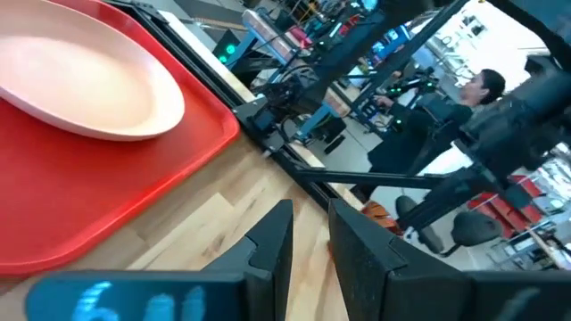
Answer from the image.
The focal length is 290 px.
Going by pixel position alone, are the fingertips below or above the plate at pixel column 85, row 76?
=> below
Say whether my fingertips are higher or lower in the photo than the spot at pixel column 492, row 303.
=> higher
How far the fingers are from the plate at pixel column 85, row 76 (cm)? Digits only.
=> 43.1
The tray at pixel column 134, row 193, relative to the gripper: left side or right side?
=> left
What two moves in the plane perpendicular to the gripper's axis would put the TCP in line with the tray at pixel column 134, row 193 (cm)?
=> left 18.9, then down 9.2
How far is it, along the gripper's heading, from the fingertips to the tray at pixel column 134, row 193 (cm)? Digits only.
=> 20.5
